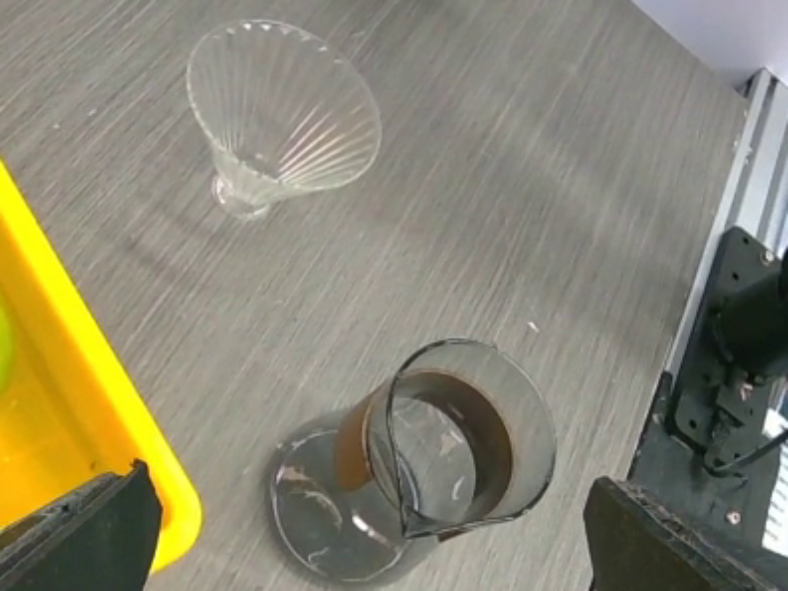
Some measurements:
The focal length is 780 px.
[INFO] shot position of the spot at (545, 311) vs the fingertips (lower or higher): higher
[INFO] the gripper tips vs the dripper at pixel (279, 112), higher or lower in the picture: lower
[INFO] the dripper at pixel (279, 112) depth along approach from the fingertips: 299 millimeters
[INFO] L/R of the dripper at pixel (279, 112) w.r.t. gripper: left
